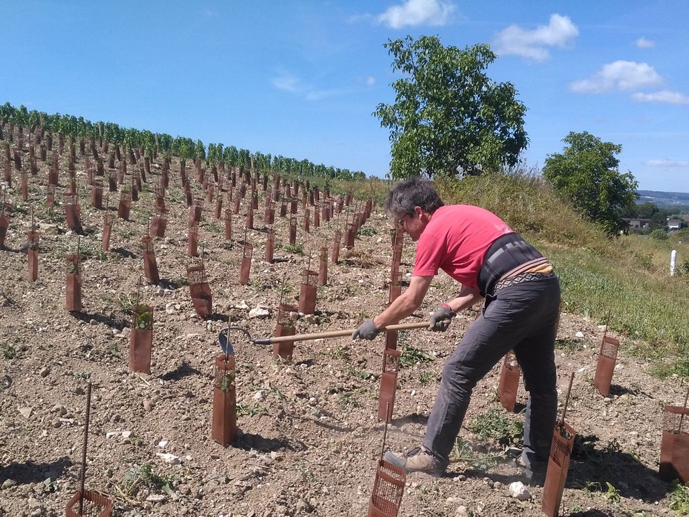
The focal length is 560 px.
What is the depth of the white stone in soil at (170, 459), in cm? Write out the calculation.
Opposite edges: (155, 453), (181, 461)
True size ≈ 12.8 cm
Size in the image = √((181 − 155)² + (461 − 453)²) = 27 px
Distance from the camera = focal length × true size / size in the image = 560 × 12.8 / 27 = 265.5 cm
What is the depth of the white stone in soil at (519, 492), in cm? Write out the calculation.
Opposite edges: (509, 491), (529, 491)
True size ≈ 9.7 cm
Size in the image = 529 − 509 = 20 px
Distance from the camera = focal length × true size / size in the image = 560 × 9.7 / 20 = 271.6 cm
